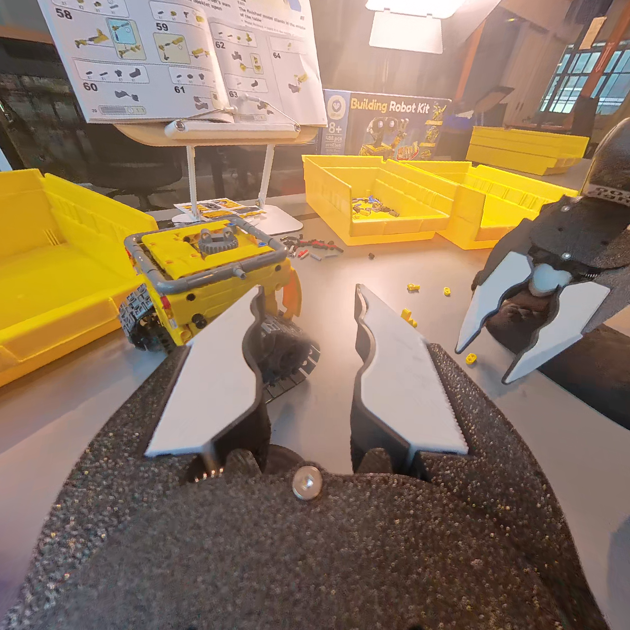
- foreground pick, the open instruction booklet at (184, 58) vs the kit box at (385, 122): the open instruction booklet
